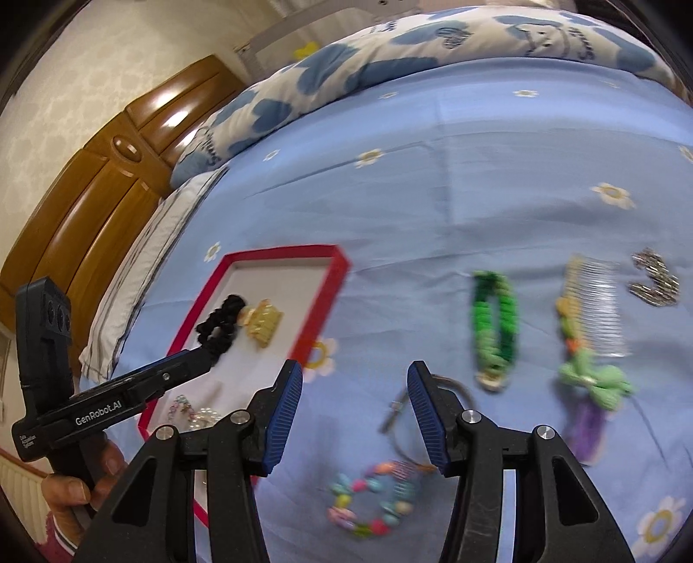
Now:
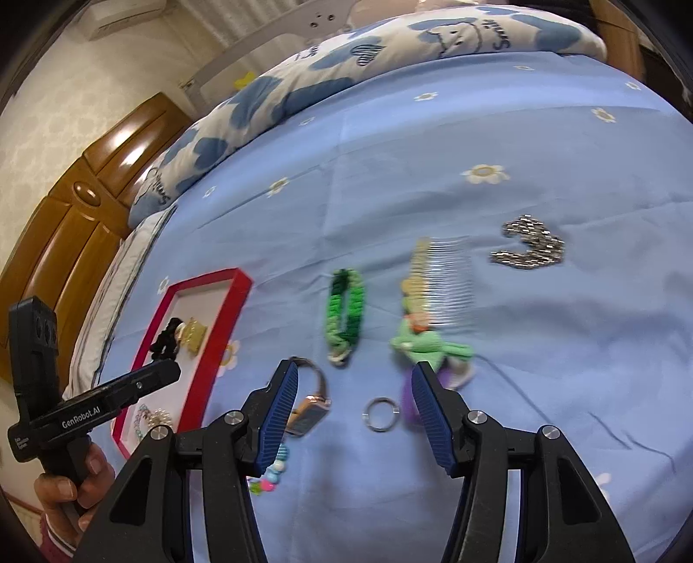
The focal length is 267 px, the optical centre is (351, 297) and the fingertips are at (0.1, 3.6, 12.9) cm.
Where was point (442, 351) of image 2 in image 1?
[619, 388]
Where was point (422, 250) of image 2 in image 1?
[574, 268]
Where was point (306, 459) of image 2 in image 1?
[440, 500]
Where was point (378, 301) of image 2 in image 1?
[528, 316]
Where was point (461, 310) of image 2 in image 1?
[618, 341]
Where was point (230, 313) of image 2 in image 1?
[325, 301]
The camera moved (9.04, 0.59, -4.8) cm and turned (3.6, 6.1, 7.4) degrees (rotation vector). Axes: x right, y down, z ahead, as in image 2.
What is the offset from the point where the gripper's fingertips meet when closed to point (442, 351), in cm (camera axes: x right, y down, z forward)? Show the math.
Same point in image 1: (619, 388)
Lens distortion: too large to triangulate
Depth ≈ 14.2 cm
Right of the camera ≈ 5.1 cm
Down from the camera ≈ 3.1 cm
From the fingertips = (right, down, depth) − fingertips = (5.1, 3.1, 14.2) − (0.1, 3.6, 12.9) = (5.0, -0.5, 1.3) cm
Would closing now pinch that exact spot? maybe
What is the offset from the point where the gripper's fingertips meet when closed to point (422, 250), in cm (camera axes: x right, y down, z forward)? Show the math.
Same point in image 1: (574, 268)
Lens distortion: too large to triangulate
Depth ≈ 21.8 cm
Right of the camera = (x − centre x) × depth / focal length = (422 − 351) × 21.8 / 267 = 5.8 cm
Down from the camera = (y − centre y) × depth / focal length = (250 − 297) × 21.8 / 267 = -3.8 cm
From the fingertips = (right, down, depth) − fingertips = (5.8, -3.8, 21.8) − (0.1, 3.6, 12.9) = (5.7, -7.4, 8.9) cm
Would closing now pinch that exact spot? no
